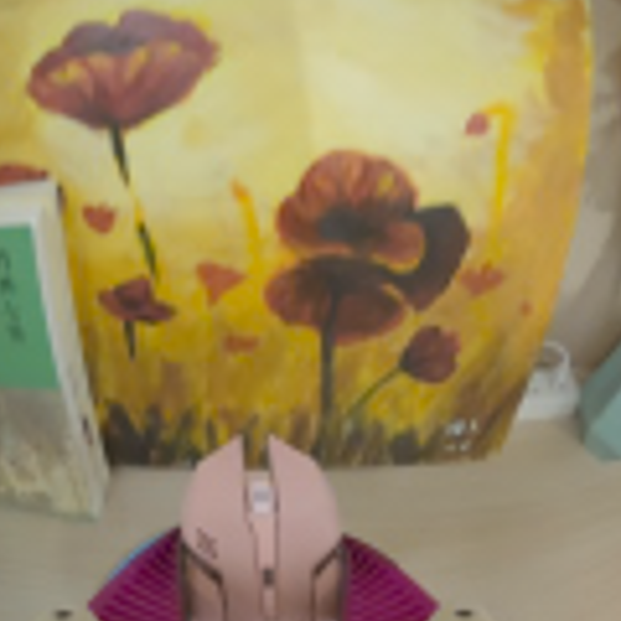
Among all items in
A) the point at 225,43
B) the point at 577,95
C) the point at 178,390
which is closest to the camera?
the point at 225,43

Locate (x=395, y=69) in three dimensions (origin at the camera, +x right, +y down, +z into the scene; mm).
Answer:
(50, -133, 220)

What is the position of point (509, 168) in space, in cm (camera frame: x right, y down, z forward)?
(12.4, -8.9, 25.0)

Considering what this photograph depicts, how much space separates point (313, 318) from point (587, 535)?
32.7 cm

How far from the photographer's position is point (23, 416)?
24.9 centimetres

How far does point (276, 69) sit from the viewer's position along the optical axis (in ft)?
0.71

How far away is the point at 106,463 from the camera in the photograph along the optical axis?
0.32m

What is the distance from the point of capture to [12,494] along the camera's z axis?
0.914ft

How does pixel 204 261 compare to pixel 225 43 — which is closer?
pixel 225 43

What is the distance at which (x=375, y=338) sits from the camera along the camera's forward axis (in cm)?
29.9

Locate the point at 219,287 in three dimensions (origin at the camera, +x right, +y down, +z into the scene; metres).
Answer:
(-0.054, -0.015, 0.271)

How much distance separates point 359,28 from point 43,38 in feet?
0.57

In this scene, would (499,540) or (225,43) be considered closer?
(225,43)

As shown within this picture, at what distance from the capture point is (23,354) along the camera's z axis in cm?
22.9

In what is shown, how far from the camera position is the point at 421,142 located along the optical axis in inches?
9.47

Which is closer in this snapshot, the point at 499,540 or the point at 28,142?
the point at 28,142

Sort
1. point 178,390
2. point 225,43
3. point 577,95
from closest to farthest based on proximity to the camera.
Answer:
point 225,43
point 577,95
point 178,390

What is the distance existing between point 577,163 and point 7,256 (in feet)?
1.14

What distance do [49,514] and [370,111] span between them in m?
0.37

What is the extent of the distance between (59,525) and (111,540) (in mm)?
47

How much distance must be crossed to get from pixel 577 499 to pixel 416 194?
32.5 cm

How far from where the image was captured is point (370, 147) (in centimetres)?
24.0

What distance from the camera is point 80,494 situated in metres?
0.28
